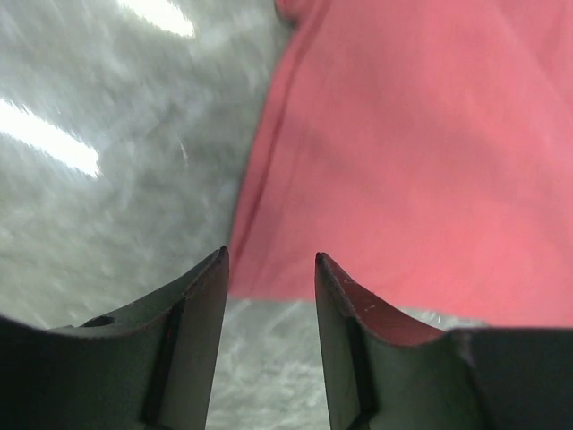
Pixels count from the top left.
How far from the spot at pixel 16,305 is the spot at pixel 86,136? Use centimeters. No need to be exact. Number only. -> 10
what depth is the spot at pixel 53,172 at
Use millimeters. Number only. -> 168
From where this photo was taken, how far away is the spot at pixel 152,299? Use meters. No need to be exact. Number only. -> 0.09
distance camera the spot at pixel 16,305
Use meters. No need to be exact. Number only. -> 0.19
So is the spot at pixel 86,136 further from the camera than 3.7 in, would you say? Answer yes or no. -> Yes
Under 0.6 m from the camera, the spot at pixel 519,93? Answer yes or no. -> Yes
